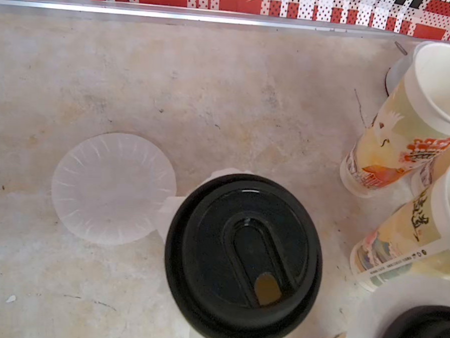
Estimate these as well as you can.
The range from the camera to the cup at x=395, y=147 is 0.340 metres.
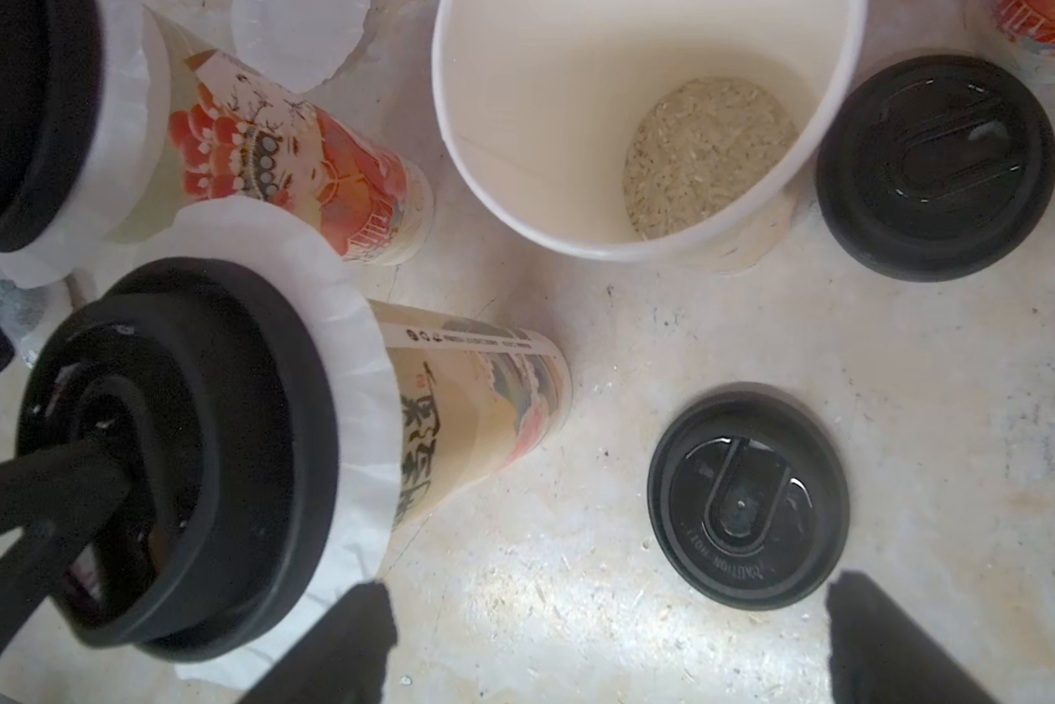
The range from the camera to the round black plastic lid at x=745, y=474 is 0.248 metres.
